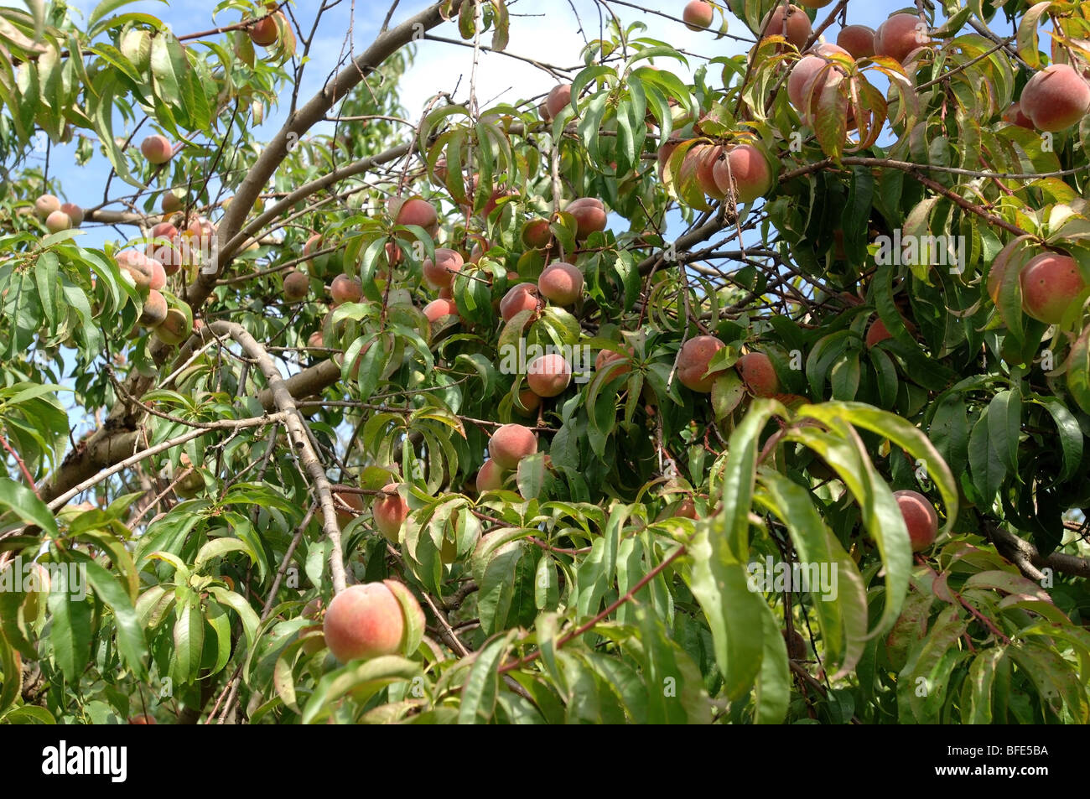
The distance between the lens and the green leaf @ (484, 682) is 83 centimeters.
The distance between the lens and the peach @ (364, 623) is 97 centimeters.
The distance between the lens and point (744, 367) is 139 centimeters.
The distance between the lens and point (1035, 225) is 117 centimeters.
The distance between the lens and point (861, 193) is 142 centimeters.
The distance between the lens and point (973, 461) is 123 centimeters.
